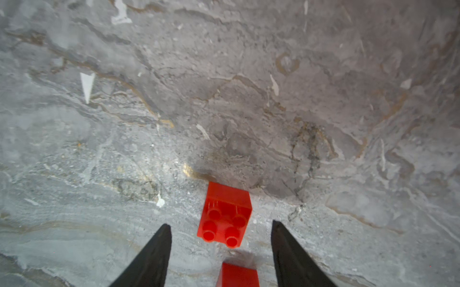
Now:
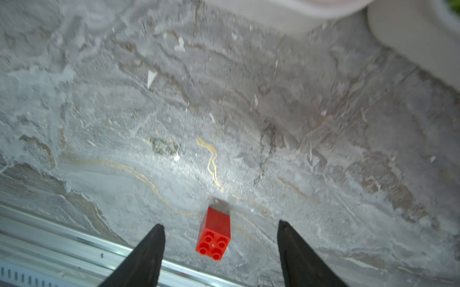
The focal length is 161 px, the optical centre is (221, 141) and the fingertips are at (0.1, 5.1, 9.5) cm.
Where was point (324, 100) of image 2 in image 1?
[406, 60]
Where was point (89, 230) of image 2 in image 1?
out of view
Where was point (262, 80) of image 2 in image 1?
[282, 46]
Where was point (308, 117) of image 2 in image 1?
[376, 97]
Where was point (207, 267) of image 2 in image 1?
out of view
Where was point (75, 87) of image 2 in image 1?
out of view
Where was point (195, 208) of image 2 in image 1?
[203, 266]
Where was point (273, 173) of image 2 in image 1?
[319, 201]
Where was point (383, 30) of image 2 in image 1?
out of view
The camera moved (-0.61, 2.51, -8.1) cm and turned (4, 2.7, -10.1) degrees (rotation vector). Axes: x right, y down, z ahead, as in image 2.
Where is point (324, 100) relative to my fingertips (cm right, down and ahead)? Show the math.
In image 1: (406, 60)
Lens distortion: small
Without the rotation = (406, 60) rotated by (-4, -2.7, 10.1) degrees = (395, 107)
Disparity in x = 395 - 324 = 71 px
Pixels from centre = 395 - 221 = 174 px
Depth = (focal length · move right - pixels from centre · move ahead) / disparity = (161 · (-0.61) - 174 · (-8.1)) / 71 = (-98.21 - (-1409.4)) / 71 = 1311.19 / 71 = 18.5 cm
Right of the camera ≈ 11.8 cm
Down from the camera ≈ -4.4 cm
From the fingertips = (right, down, depth) - fingertips = (11.8, -4.4, 18.5) - (0.1, 5.1, 9.5) = (11.7, -9.5, 9.0) cm
Would the fingertips close on that exact spot? no
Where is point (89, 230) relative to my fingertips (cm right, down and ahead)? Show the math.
In image 1: out of view, so can't triangulate
Depth by eye ≈ 22.9 cm
Right of the camera ≈ -18.9 cm
Down from the camera ≈ 11.9 cm
From the fingertips = (right, down, depth) - fingertips = (-18.9, 11.9, 22.9) - (0.1, 5.1, 9.5) = (-19.0, 6.8, 13.4) cm
Would the fingertips close on that exact spot? no
